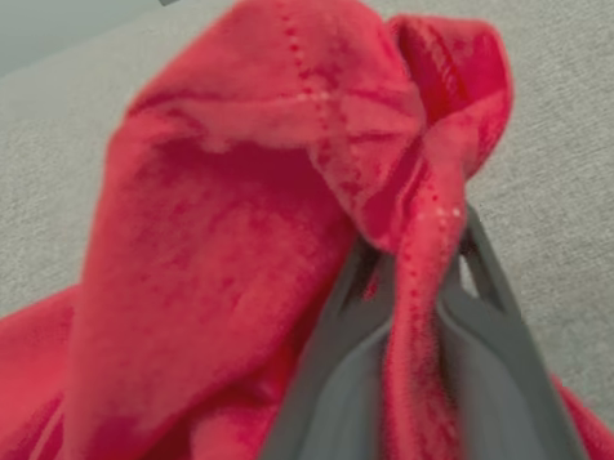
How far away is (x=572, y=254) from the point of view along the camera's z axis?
181 mm

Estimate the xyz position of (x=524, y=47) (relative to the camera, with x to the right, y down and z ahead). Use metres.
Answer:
(0.088, -0.074, 0.244)

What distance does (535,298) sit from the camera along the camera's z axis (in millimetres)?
178

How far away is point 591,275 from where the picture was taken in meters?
0.176

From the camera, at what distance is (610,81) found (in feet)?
0.707

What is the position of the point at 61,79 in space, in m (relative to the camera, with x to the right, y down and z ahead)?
(-0.143, -0.090, 0.390)

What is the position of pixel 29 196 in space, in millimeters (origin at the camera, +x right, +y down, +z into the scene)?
(-126, -16, 310)

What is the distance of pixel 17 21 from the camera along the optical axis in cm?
72.4

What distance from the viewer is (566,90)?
0.221 m

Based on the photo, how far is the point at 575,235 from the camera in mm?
185

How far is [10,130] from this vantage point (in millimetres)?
365

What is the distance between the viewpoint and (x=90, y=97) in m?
0.355
